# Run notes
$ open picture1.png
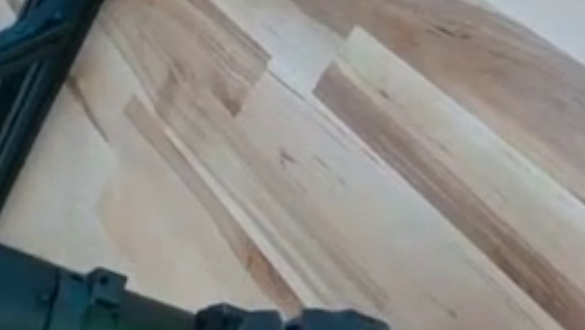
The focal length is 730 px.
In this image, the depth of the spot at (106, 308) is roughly 23.2 centimetres.
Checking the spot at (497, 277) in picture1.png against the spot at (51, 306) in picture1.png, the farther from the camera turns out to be the spot at (497, 277) in picture1.png.
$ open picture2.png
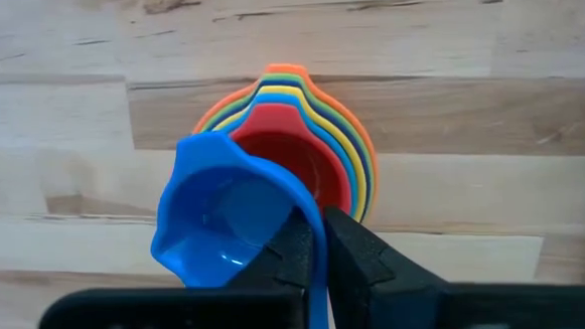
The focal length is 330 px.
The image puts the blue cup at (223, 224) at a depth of 12.5 centimetres.
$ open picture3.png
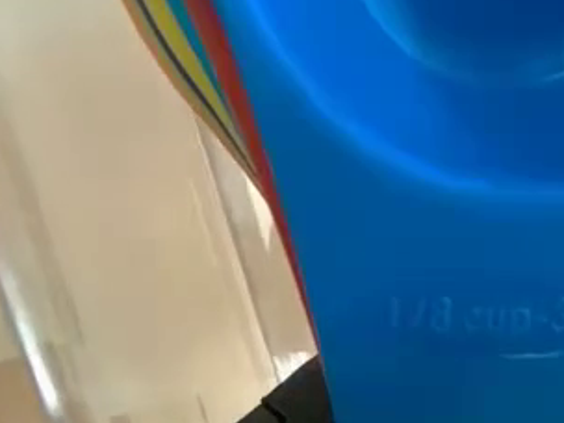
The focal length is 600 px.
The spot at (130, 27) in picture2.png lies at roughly 17.6 centimetres from the camera.
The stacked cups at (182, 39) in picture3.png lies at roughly 6.2 centimetres from the camera.
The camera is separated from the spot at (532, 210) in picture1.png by 32.7 centimetres.
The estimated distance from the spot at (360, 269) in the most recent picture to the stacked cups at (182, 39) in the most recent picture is 2.8 centimetres.
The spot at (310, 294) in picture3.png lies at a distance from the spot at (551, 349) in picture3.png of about 2.5 centimetres.
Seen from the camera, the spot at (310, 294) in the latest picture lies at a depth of 5.9 centimetres.
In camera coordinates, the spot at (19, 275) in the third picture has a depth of 16.8 centimetres.
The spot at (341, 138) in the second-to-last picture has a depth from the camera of 12.8 centimetres.
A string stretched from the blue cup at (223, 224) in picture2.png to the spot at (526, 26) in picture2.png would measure 18.5 centimetres.
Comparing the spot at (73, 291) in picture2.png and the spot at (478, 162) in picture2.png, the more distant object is the spot at (73, 291) in picture2.png.
